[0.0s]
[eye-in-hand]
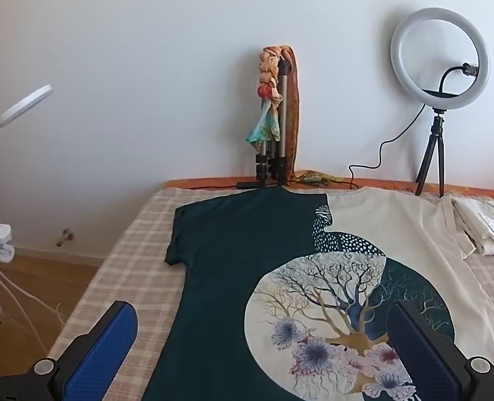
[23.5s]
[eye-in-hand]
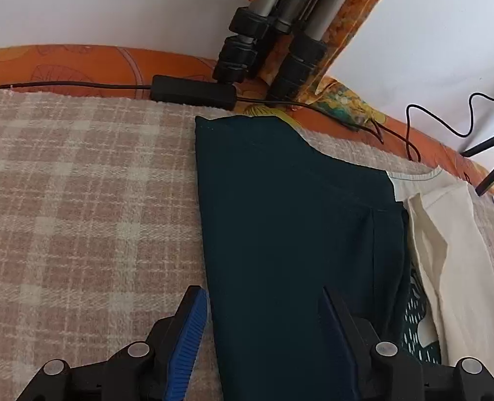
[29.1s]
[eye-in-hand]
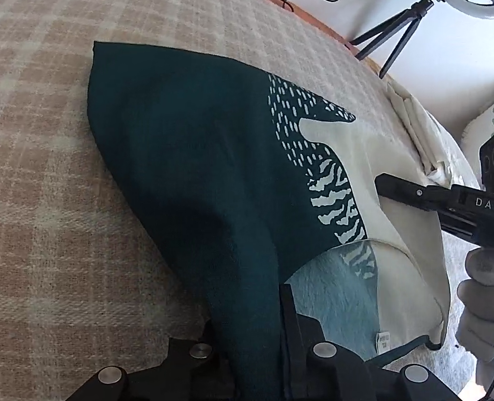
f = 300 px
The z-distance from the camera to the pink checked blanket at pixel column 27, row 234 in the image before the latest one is 12.1 cm.
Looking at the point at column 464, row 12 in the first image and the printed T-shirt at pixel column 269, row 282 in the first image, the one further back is the point at column 464, row 12 in the first image.
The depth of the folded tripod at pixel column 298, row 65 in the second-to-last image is 21.8 cm.
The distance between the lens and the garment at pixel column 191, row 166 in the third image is 12.5 cm.
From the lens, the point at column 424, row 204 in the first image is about 57.9 cm away.
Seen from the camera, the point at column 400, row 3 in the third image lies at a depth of 45.0 cm.
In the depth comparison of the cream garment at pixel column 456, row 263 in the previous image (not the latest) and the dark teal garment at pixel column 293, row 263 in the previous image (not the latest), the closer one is the dark teal garment.
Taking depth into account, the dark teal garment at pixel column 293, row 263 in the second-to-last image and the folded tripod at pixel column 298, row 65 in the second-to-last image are 15.6 cm apart.
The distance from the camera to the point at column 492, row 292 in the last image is 16.4 cm.
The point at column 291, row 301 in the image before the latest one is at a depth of 14.4 cm.
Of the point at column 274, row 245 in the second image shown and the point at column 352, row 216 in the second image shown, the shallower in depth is the point at column 274, row 245 in the second image shown.
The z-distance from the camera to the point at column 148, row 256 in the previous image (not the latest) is 14.0 cm.
